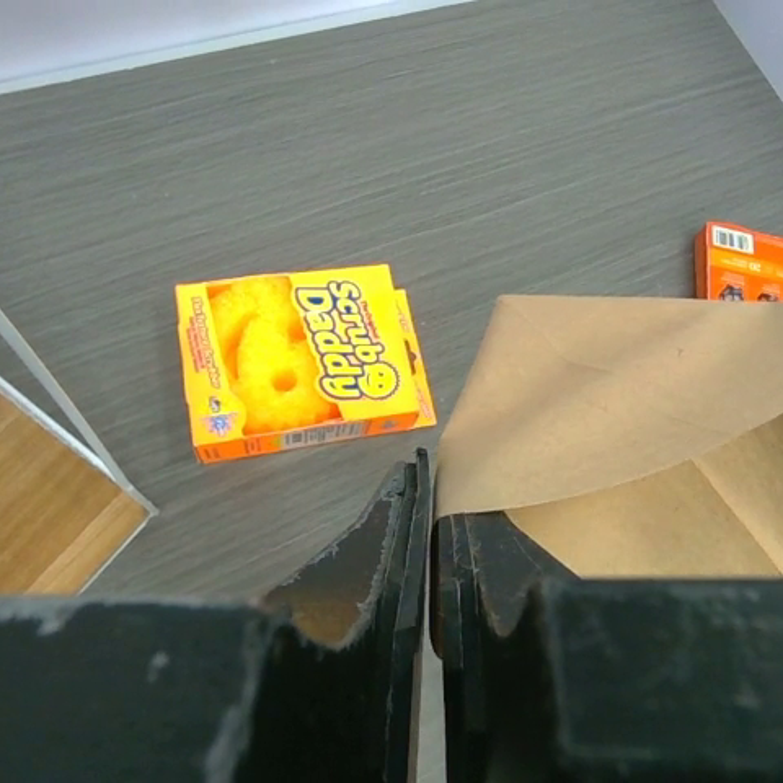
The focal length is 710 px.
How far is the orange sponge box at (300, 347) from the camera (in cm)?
44.4
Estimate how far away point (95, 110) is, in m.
0.500
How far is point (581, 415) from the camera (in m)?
0.152
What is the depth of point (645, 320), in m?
0.170
